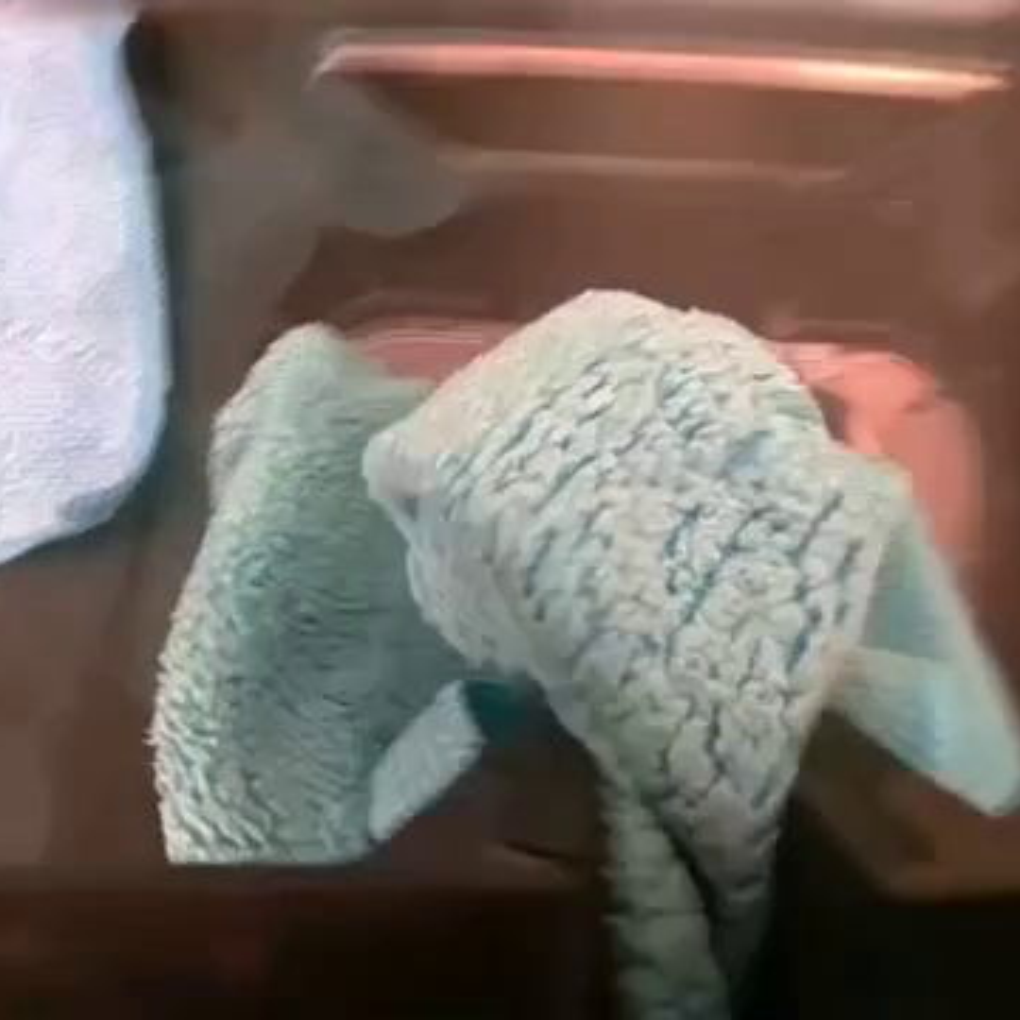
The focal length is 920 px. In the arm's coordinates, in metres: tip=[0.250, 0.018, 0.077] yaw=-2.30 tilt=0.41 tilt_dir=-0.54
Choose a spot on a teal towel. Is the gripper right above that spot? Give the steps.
Teal towel: at (599, 568)
Going straight down, the gripper lands at: (656, 618)
Gap right in the image ≈ -0.006 m
Gap up in the image ≈ 0.012 m
Image right, in the arm's axes = (cos(yaw), sin(yaw)) = (cos(-2.30), sin(-2.30)) = (-0.666, -0.746)
Image up, in the arm's axes = (-sin(yaw), cos(yaw)) = (0.746, -0.666)
Move = gap right × image right + gap up × image up = -0.006 × (-0.666, -0.746) + 0.012 × (0.746, -0.666) = (0.013, -0.004) m
Goal = tip + move = (0.250, 0.018) + (0.013, -0.004) = (0.263, 0.014) m
Distance to move = √(0.013² + (-0.004)²) = 0.014 m
Lined up (within 0.02 m)? 0.014 < 0.02, so yes
